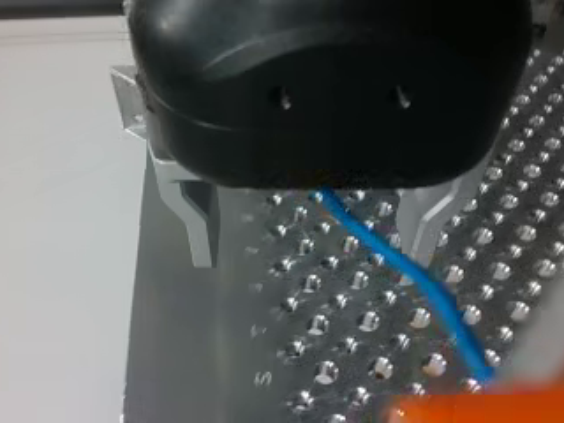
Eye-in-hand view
Input: Estimate how far the point at (80,258) lies from the point at (494,233) in the physical scene. (Unit: centimetres) Return JSON.
Output: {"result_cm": 20.4}
Input: Measure the point at (2,78) to the point at (99,222), straight line. (Unit: centimetres) Return JSON.
Output: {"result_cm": 17.4}
Input: Is the point at (473,242) located more distant from the camera compared to the point at (2,78)? Return JSON.
Output: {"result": false}
Input: Along the viewing direction, how far away is the point at (231,325)? (Unit: centimetres) Return JSON.
Output: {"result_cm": 20.6}
Input: If I'm looking through this camera, how far away is the point at (360,335)? (Unit: centimetres) Return JSON.
Output: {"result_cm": 20.4}
Input: In this picture, how far from the camera is the point at (80,258)? (Unit: centimetres) Return JSON.
Output: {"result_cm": 27.8}
Input: From the camera's point of view, how much farther is the point at (99,222) than the point at (494,233)? (Unit: centimetres) Return JSON.
Output: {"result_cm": 5.4}
